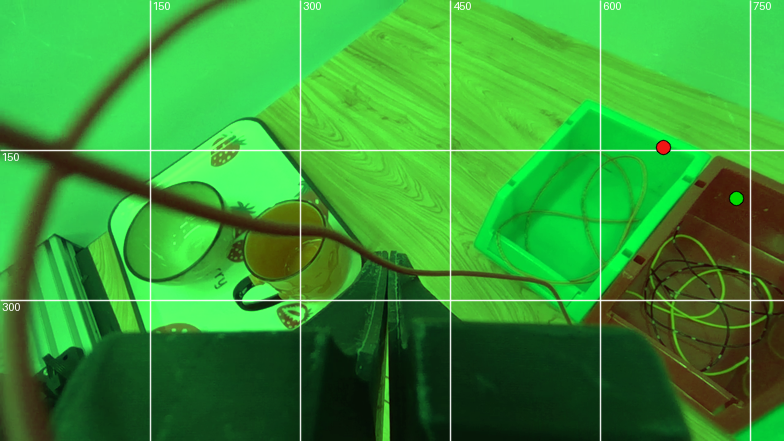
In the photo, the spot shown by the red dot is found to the right of the gripper.
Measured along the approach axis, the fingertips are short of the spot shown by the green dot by 149 mm.
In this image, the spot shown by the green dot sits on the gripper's right.
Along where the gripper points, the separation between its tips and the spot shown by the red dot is 195 mm.
